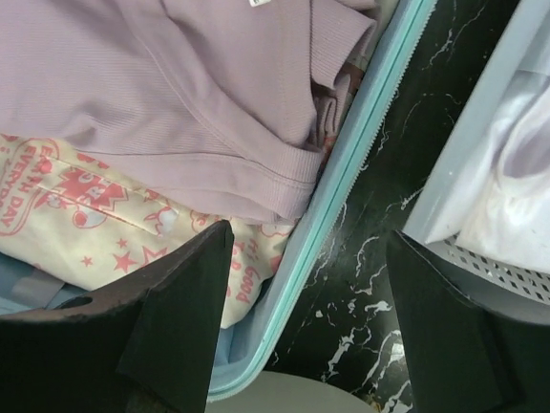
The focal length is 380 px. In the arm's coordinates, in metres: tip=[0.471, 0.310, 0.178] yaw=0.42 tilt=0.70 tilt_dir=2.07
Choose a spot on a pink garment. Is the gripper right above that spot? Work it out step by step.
Pink garment: pixel (143, 59)
Going straight down, the gripper lands at: (311, 209)
Offset right in the picture ≈ -0.104 m
Offset up in the picture ≈ 0.084 m
Picture right, in the arm's axes = (cos(yaw), sin(yaw)) = (cos(0.42), sin(0.42)) = (0.913, 0.408)
Picture up, in the arm's axes = (-sin(yaw), cos(yaw)) = (-0.408, 0.913)
Move = offset right × picture right + offset up × picture up = -0.104 × (0.913, 0.408) + 0.084 × (-0.408, 0.913) = (-0.129, 0.034) m
Goal = tip + move = (0.471, 0.310) + (-0.129, 0.034) = (0.342, 0.344) m
Distance to move = √((-0.129)² + 0.034²) = 0.133 m
Lined up (within 0.02 m)? 0.133 ≥ 0.02, so no
